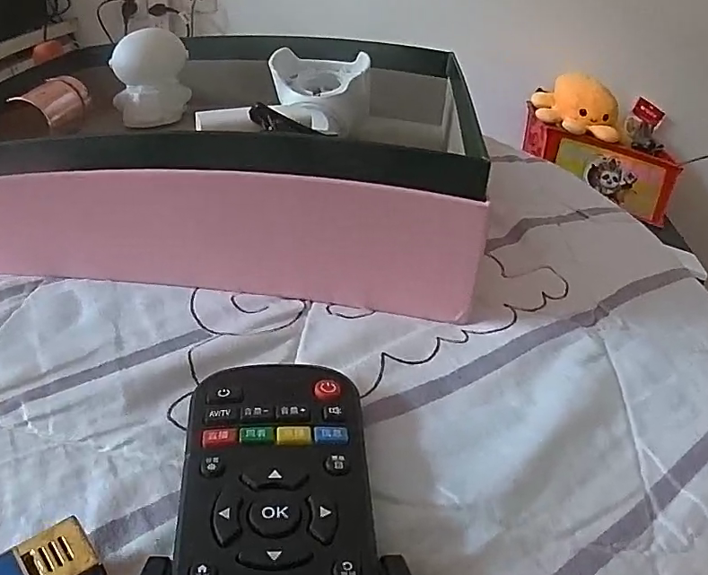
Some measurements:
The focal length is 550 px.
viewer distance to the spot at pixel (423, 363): 16.9 cm
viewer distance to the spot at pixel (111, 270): 19.6 cm
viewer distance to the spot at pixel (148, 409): 14.4 cm
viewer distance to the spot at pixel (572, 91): 104.1 cm
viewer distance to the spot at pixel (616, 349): 18.6 cm
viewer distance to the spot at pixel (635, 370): 17.7 cm
